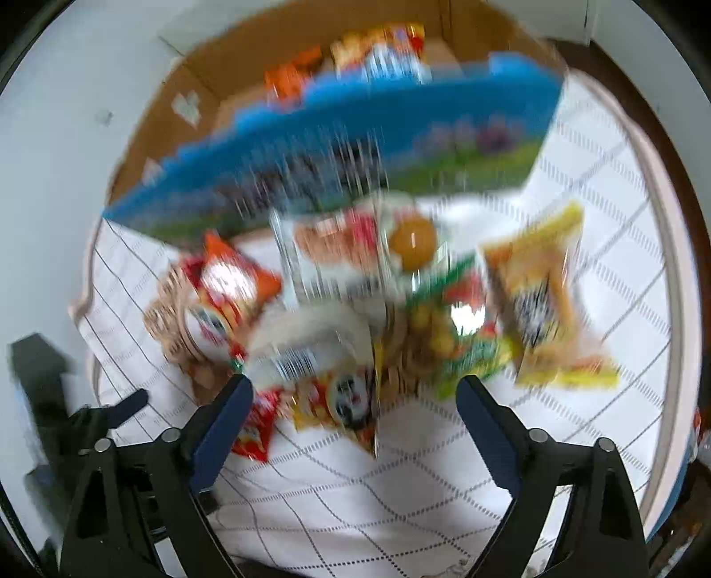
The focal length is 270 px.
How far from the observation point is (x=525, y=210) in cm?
17.4

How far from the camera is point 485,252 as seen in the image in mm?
184

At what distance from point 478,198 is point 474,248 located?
4.0 cm

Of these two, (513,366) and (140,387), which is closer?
(513,366)

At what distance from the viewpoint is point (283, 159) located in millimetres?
129

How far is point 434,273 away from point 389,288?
3.5 cm

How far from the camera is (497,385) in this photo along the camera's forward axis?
181 mm

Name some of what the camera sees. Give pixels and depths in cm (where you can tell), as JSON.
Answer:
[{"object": "cardboard box", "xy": [178, 120], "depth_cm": 22.3}, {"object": "yellow-red packet", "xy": [338, 400]}, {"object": "blue-green box", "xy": [338, 169], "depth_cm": 14.5}, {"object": "yellow packet", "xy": [542, 298], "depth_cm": 15.2}, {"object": "white packet", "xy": [311, 347]}]

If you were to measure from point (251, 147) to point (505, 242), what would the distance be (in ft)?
0.577

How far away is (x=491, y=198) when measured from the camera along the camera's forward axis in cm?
18.3

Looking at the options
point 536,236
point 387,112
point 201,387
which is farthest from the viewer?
point 201,387

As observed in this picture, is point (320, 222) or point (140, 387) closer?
point (320, 222)

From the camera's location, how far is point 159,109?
0.193m

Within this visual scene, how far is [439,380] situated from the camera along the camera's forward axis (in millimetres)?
193

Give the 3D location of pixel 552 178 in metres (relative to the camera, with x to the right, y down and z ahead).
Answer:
(0.162, -0.099, 0.165)

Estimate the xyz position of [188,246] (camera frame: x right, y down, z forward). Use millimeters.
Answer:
(-159, -51, 229)

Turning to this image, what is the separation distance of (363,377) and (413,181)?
134mm

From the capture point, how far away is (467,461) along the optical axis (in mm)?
188
